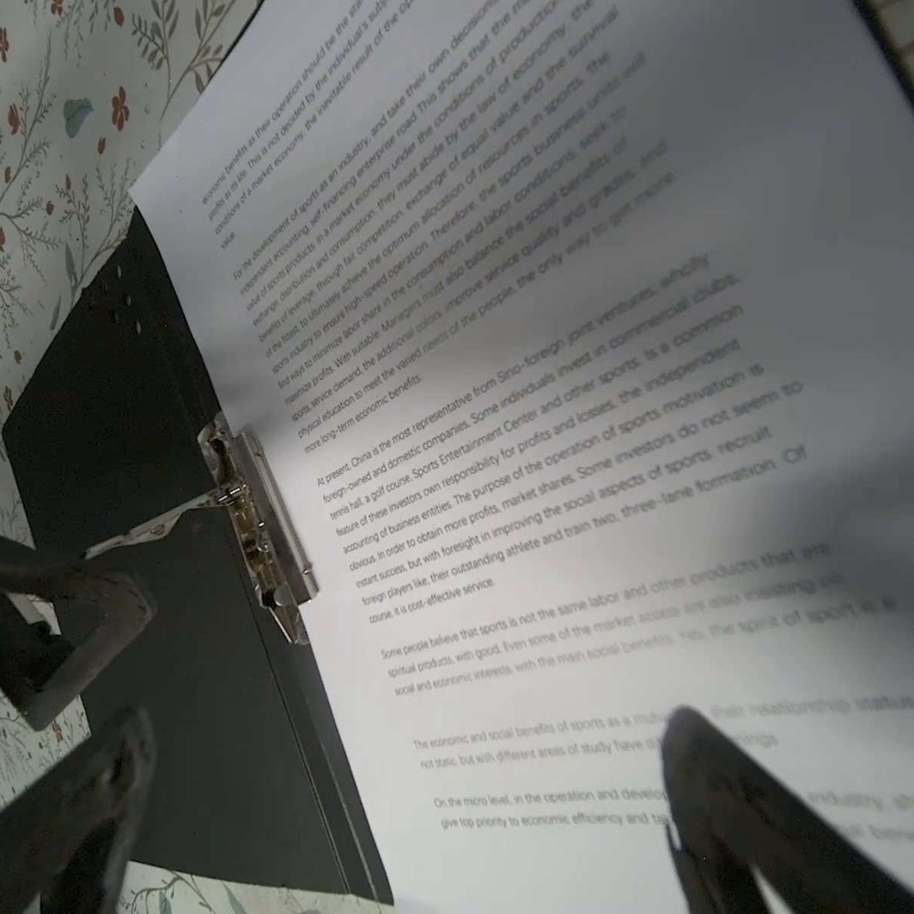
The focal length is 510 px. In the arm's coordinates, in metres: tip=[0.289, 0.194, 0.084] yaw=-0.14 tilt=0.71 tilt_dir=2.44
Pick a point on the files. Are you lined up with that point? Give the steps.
Files: pixel (614, 356)
Going straight down, the gripper lands at: (549, 600)
Offset right in the picture ~ 0.017 m
Offset up in the picture ~ 0.067 m
Picture right, in the arm's axes = (cos(yaw), sin(yaw)) = (cos(-0.14), sin(-0.14)) = (0.990, -0.140)
Picture up, in the arm's axes = (-sin(yaw), cos(yaw)) = (0.140, 0.990)
Move = offset right * picture right + offset up * picture up = 0.017 * (0.990, -0.140) + 0.067 * (0.140, 0.990) = (0.026, 0.064) m
Goal = tip + move = (0.289, 0.194) + (0.026, 0.064) = (0.315, 0.258) m
Length of the move = sqrt(0.026**2 + 0.064**2) = 0.069 m
Lined up (within 0.02 m)? 0.069 >= 0.02, so no
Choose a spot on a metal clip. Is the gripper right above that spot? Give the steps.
Metal clip: pixel (263, 518)
Going straight down, the gripper lands at: (549, 600)
Offset right in the picture ~ -0.122 m
Offset up in the picture ~ 0.008 m
Picture right, in the arm's axes = (cos(yaw), sin(yaw)) = (cos(-0.14), sin(-0.14)) = (0.990, -0.140)
Picture up, in the arm's axes = (-sin(yaw), cos(yaw)) = (0.140, 0.990)
Move = offset right * picture right + offset up * picture up = -0.122 * (0.990, -0.140) + 0.008 * (0.140, 0.990) = (-0.120, 0.025) m
Goal = tip + move = (0.289, 0.194) + (-0.120, 0.025) = (0.169, 0.219) m
Length of the move = sqrt((-0.120)**2 + 0.025**2) = 0.123 m
Lined up (within 0.02 m)? 0.123 >= 0.02, so no
